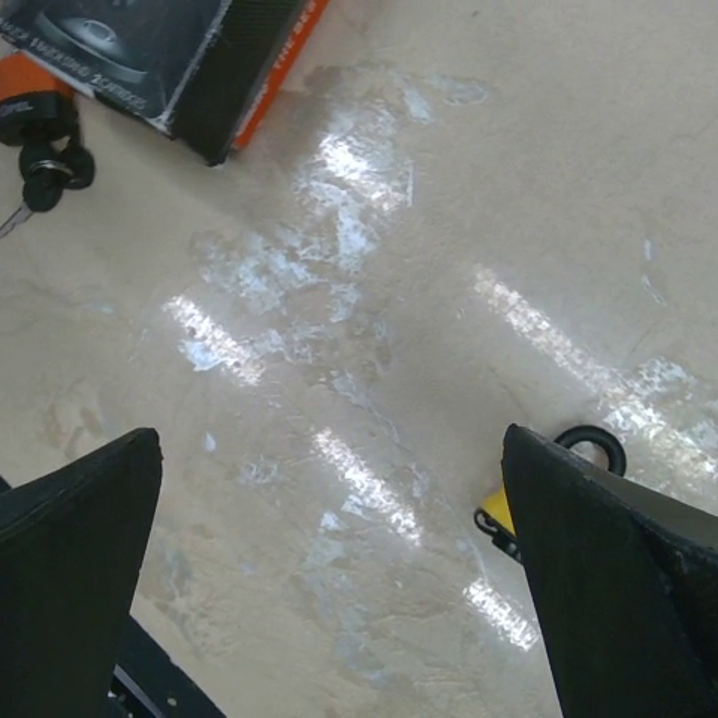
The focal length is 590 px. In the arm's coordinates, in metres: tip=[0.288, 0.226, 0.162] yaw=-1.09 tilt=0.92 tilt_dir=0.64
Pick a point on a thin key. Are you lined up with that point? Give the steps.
Thin key: pixel (21, 216)
Where the gripper would land if lowered vertically: (396, 412)
Gap right in the picture: about -0.215 m
Gap up in the picture: about 0.112 m
Picture right, in the arm's axes = (cos(yaw), sin(yaw)) = (cos(-1.09), sin(-1.09)) = (0.462, -0.887)
Picture up, in the arm's axes = (-sin(yaw), cos(yaw)) = (0.887, 0.462)
Move = gap right * picture right + gap up * picture up = -0.215 * (0.462, -0.887) + 0.112 * (0.887, 0.462) = (0.000, 0.242) m
Target = tip + move = (0.288, 0.226) + (0.000, 0.242) = (0.288, 0.468) m
Length of the move = sqrt(0.000^2 + 0.242^2) = 0.242 m
Lined up (within 0.02 m)? 0.242 >= 0.02, so no
